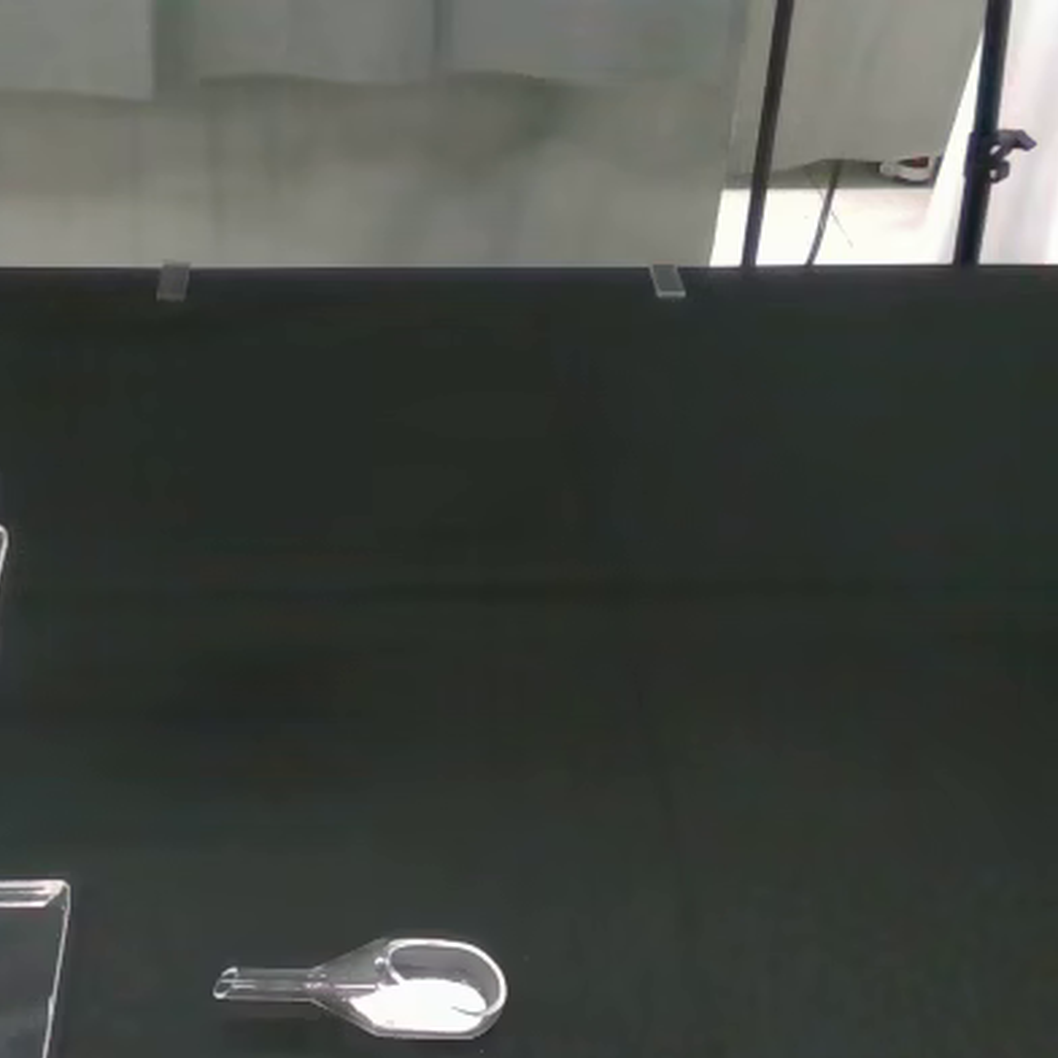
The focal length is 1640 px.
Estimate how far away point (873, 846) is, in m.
0.68
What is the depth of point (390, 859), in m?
0.67
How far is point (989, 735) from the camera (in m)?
0.73
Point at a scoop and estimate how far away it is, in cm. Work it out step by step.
Location: (400, 986)
Edge pixels: (217, 987), (506, 987)
Span in pixels = 506 - 217 = 289 px
Real span ~ 10.7 cm
Distance = focal length * real span / span in pixels = 1640 * 10.7 / 289 = 60.7 cm
